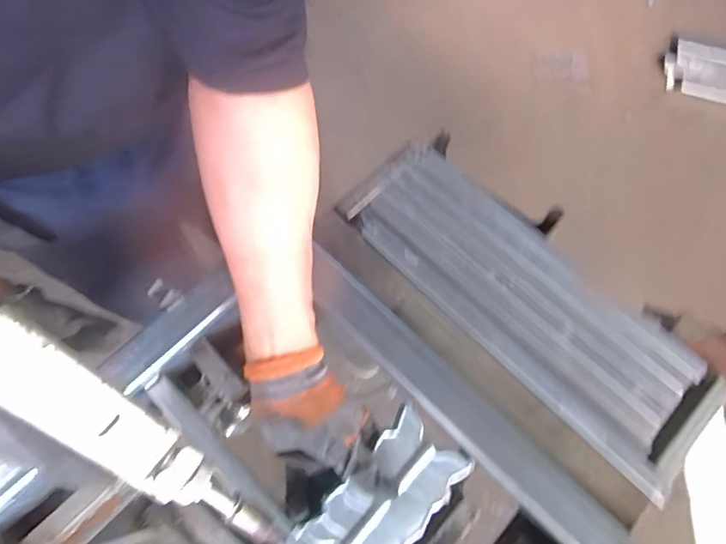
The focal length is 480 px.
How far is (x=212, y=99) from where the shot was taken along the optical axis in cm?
36.7

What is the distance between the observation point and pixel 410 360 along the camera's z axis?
1.427 feet

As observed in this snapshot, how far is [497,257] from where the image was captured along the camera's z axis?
0.51 metres

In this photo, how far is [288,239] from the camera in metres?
0.39

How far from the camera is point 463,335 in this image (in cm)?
46.2

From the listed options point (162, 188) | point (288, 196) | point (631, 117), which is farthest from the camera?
point (631, 117)

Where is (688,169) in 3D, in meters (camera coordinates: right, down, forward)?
(1.178, -0.371, 1.644)

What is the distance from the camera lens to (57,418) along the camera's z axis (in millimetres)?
240

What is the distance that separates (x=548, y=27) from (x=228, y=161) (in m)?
2.07

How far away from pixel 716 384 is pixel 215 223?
493 mm

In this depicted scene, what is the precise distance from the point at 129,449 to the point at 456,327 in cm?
29.9

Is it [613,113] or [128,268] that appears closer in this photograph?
[128,268]

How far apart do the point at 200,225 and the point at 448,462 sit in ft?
1.16

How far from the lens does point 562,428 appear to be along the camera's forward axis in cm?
41.7

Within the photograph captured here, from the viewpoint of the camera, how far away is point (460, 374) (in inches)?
17.09

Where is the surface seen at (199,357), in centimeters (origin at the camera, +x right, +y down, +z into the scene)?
(-15.1, 8.0, 46.0)

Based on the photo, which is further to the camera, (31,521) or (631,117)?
(631,117)

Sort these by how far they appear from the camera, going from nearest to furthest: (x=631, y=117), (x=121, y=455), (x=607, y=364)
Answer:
(x=121, y=455) → (x=607, y=364) → (x=631, y=117)

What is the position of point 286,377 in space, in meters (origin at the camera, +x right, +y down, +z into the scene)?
(-0.061, 0.087, 0.398)

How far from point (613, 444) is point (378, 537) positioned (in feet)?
0.73

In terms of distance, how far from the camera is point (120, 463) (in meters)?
0.26

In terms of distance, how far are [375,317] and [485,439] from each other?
145 mm

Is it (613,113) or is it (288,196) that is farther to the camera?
(613,113)
